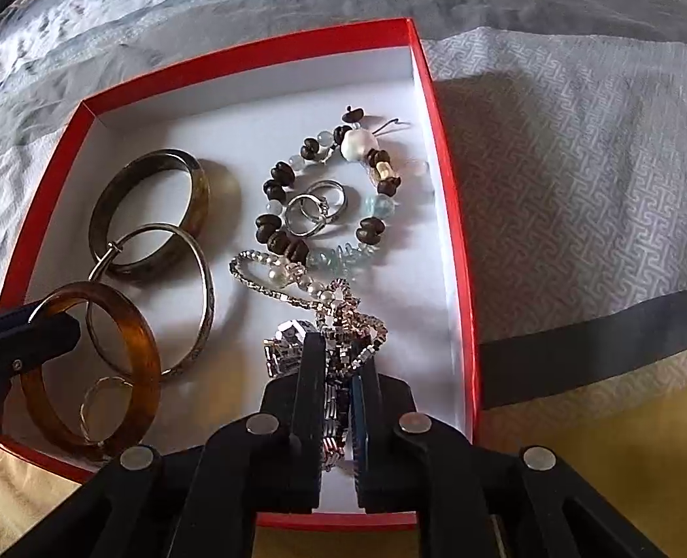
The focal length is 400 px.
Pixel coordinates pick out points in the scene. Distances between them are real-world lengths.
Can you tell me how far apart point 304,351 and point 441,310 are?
5.6 centimetres

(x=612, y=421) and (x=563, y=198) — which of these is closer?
(x=612, y=421)

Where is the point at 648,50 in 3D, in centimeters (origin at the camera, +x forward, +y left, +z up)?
(18.0, -20.8, 14.6)

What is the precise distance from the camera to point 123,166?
0.209 metres

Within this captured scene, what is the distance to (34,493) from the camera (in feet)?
0.431

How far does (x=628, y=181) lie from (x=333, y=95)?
0.153m

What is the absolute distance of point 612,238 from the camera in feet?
0.446

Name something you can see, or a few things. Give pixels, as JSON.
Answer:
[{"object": "silver chain bracelet", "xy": [335, 372]}]

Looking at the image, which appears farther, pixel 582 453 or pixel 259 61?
pixel 259 61

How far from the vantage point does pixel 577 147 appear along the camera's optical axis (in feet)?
0.511

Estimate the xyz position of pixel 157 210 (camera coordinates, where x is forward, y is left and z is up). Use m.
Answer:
(0.190, 0.096, 0.034)

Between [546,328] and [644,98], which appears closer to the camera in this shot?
[546,328]

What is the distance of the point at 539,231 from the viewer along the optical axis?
144 millimetres

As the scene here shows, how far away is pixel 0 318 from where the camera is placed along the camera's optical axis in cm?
12.6

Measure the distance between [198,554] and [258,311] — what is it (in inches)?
4.53

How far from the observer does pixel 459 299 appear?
0.116 m

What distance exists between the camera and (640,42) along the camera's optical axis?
0.607 ft

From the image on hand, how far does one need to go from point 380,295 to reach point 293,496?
9.2 centimetres
